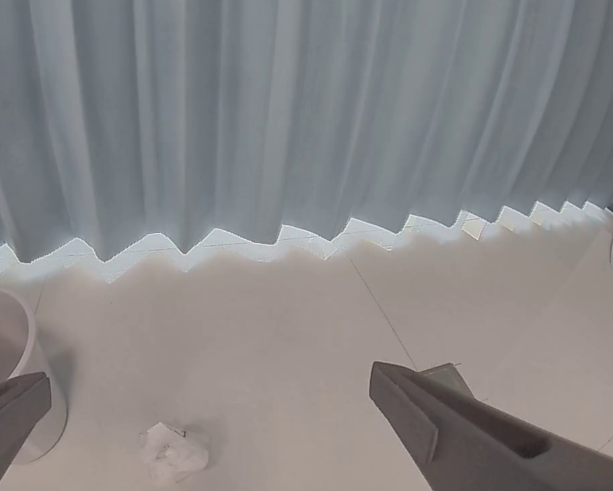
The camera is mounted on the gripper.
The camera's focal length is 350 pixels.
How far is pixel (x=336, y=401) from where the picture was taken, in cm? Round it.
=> 60 centimetres.
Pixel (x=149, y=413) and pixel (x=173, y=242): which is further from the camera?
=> Pixel (x=173, y=242).
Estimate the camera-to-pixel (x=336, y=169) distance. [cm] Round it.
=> 81 centimetres.
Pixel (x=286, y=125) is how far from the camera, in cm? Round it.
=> 67 centimetres.
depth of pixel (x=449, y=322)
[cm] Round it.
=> 77 centimetres.
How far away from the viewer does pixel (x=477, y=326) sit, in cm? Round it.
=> 76 centimetres.
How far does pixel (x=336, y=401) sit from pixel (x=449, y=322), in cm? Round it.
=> 32 centimetres.
